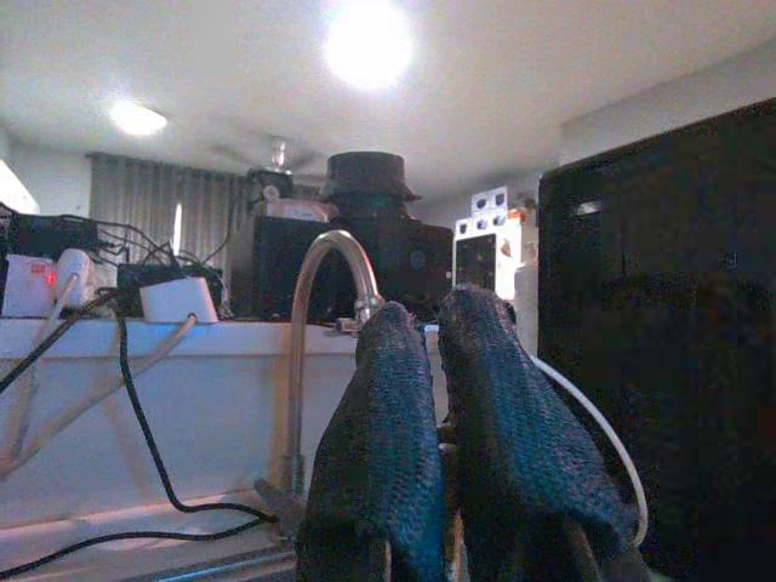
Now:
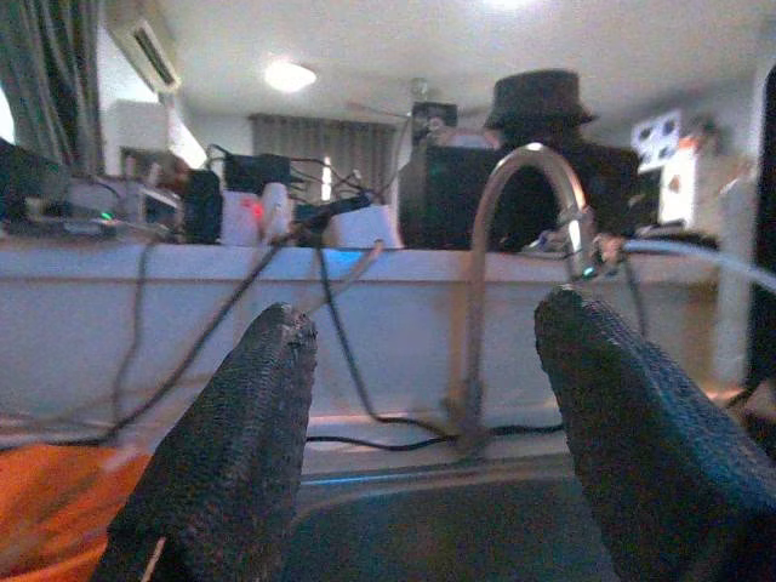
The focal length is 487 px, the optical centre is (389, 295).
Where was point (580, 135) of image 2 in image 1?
[405, 212]
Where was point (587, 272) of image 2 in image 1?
hidden
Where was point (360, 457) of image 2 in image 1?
[168, 553]
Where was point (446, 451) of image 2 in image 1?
[264, 535]
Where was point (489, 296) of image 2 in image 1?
[310, 368]
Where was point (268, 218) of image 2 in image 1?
[63, 288]
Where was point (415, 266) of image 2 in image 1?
[232, 339]
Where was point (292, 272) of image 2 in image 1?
[89, 348]
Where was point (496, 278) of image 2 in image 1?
[316, 350]
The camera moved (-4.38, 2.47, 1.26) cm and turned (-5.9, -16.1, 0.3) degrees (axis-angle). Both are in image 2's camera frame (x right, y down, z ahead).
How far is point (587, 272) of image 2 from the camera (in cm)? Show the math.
Match in image 1: hidden, so can't triangulate
Depth ≈ 35.2 cm
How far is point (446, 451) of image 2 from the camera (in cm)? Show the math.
Match in image 1: (264, 535)
Lens distortion: small
With the camera's turn undone = (264, 535) rotated by (5.9, 16.1, -0.3) degrees = (407, 470)
Disparity in x = 407 − 446 = -39 px
Pixels from centre = 407 − 389 = 18 px
Depth = (focal length × move right − pixels from centre × move ahead) / disparity = (487 × (-4.38) − 18 × 1.26) / (-39) = (-2133.06 − 22.68) / (-39) = -2155.74 / (-39) = 55.3 cm
